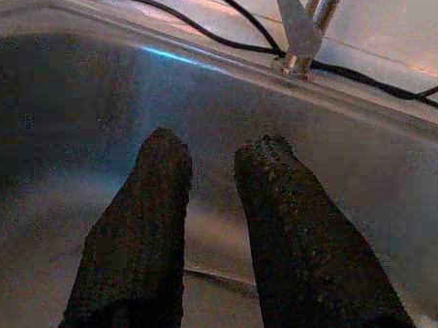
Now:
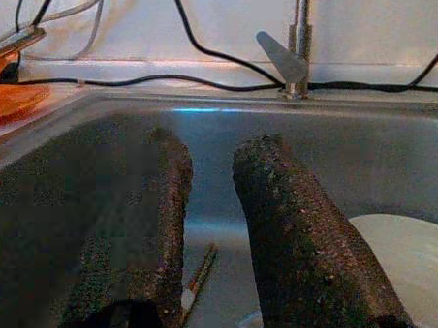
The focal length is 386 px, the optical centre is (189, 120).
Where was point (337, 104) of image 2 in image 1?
[341, 98]
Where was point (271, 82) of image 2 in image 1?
[270, 46]
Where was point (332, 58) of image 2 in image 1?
[347, 38]
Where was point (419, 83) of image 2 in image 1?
[429, 96]
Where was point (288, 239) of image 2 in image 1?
on the gripper
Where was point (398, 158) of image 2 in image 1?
[387, 177]
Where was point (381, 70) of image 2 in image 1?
[394, 68]
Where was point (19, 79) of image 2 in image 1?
out of view
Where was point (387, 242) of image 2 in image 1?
hidden
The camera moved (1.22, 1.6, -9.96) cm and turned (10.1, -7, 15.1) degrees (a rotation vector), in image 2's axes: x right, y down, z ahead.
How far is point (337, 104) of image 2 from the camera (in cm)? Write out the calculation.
Match in image 1: (341, 98)
Lens distortion: small
Without the rotation = (341, 98) rotated by (-10.1, 7, -15.1) degrees = (395, 119)
Shift in x = 395 - 337 = 58 px
Pixels from centre = 395 - 189 = 206 px
Depth = (focal length * move right - pixels from centre * move ahead) / shift = (386 * 1.22 - 206 * (-9.96)) / 58 = (470.92 - (-2051.76)) / 58 = 2522.68 / 58 = 43.5 cm
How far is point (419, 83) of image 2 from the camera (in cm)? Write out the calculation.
Match in image 1: (429, 96)
Lens distortion: small
Without the rotation = (429, 96) rotated by (-10.1, 7, -15.1) degrees = (490, 91)
Shift in x = 490 - 419 = 71 px
Pixels from centre = 490 - 189 = 301 px
Depth = (focal length * move right - pixels from centre * move ahead) / shift = (386 * 1.22 - 301 * (-9.96)) / 71 = (470.92 - (-2997.96)) / 71 = 3468.88 / 71 = 48.9 cm
